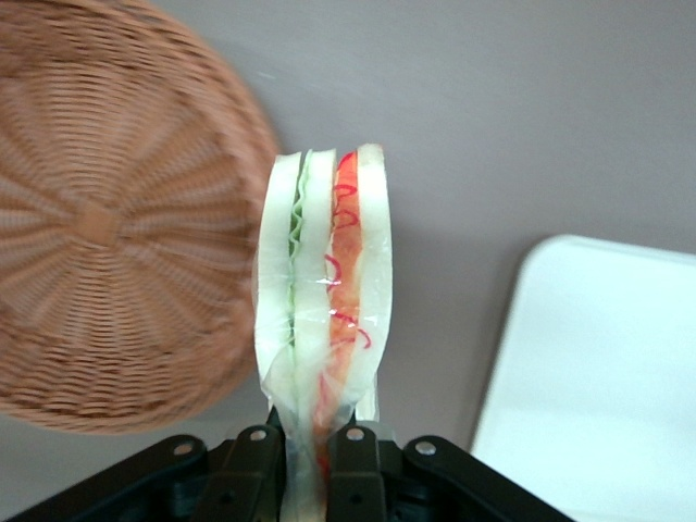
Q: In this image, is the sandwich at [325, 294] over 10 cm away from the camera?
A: Yep
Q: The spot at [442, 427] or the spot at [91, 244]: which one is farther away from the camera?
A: The spot at [442, 427]
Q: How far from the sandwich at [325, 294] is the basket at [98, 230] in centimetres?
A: ~24.1 cm
